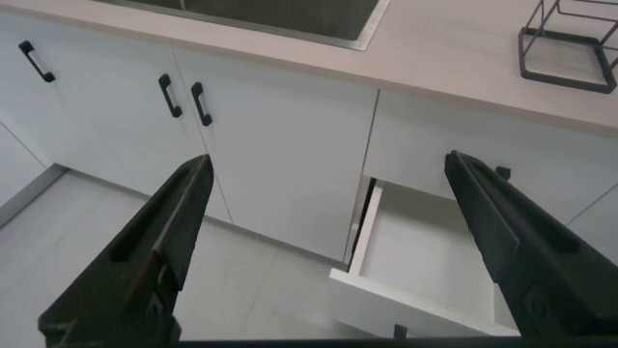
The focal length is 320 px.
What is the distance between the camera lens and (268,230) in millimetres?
1005

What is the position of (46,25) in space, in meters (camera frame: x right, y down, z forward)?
(-0.539, -0.313, 0.684)

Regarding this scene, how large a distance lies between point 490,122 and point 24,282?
140.6cm

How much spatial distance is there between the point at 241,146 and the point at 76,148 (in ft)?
2.27

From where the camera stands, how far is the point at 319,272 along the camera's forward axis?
3.559 feet

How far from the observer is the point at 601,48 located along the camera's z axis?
50.0cm

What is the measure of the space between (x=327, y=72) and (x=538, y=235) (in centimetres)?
45.7

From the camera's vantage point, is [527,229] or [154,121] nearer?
[527,229]

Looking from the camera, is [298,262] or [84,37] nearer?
[84,37]

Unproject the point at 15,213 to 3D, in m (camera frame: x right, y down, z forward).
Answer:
(-1.070, 0.145, 1.207)

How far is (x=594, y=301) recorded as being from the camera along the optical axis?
0.07 m

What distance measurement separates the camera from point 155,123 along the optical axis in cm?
79.9

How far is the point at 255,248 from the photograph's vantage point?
1136 millimetres

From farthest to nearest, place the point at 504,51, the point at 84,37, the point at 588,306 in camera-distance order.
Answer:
the point at 84,37 → the point at 504,51 → the point at 588,306

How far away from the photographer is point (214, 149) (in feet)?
2.59

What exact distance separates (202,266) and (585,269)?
1141 mm

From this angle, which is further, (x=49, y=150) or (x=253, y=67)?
(x=49, y=150)

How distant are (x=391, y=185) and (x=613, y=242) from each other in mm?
447

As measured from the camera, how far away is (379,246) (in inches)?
29.72

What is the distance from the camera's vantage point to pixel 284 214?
89.9 centimetres

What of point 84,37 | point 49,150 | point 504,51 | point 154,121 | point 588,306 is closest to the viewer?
point 588,306

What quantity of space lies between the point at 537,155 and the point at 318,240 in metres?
0.59

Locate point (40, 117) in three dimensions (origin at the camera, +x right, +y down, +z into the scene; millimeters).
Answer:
(-814, -177, 1002)
